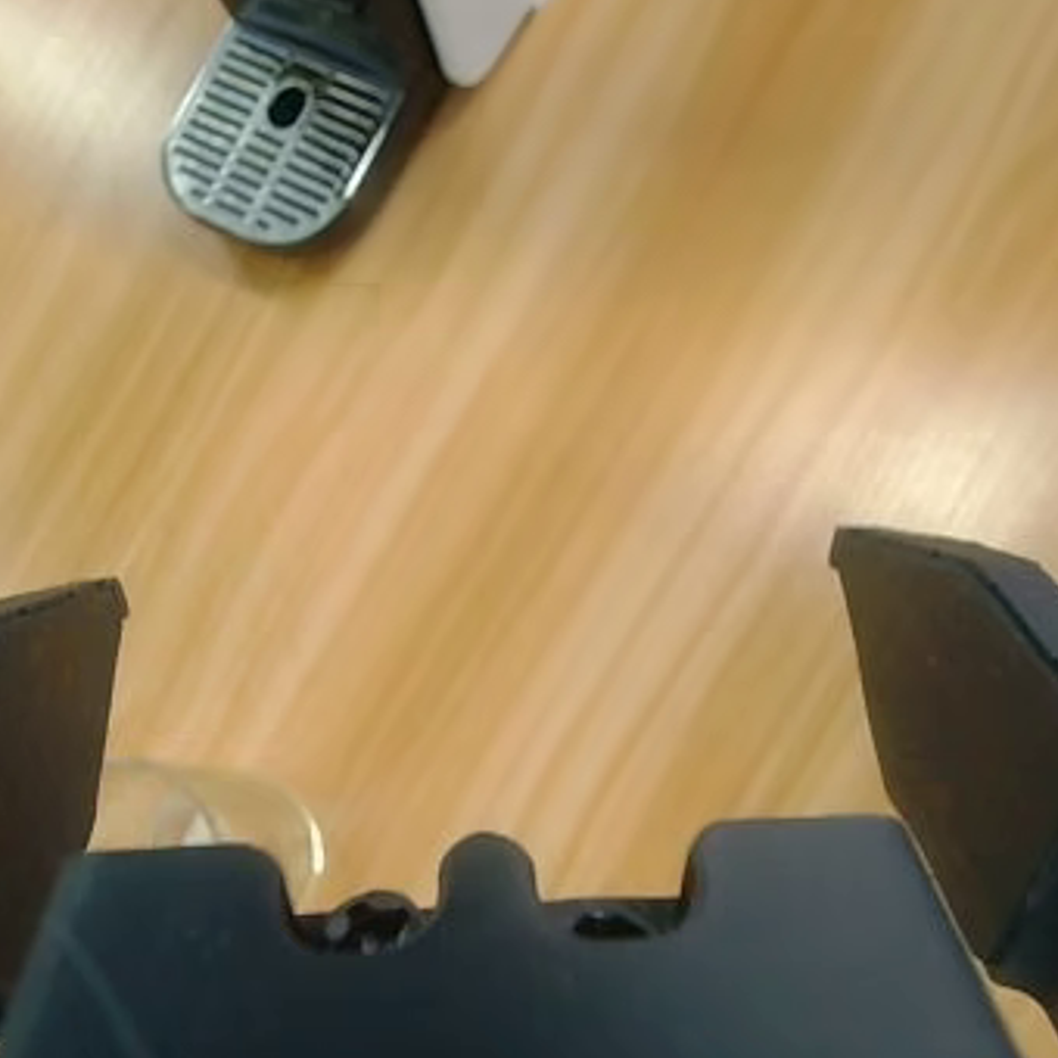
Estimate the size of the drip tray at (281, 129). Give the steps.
True span ≈ 7.3 cm
Opposite edges: (230, 230), (317, 55)
Apparent span = sqrt((317 - 230)^2 + (230 - 55)^2) = 195 px
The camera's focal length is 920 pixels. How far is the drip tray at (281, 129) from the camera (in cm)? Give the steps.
Distance from the camera = focal length * true span / apparent span = 920 * 7.3 / 195 = 34.4 cm
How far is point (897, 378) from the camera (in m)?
0.315
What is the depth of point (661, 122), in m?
0.342
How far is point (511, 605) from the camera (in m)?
0.332
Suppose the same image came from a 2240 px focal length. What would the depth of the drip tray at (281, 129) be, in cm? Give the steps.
Distance from the camera = focal length * true span / apparent span = 2240 * 7.3 / 195 = 83.9 cm
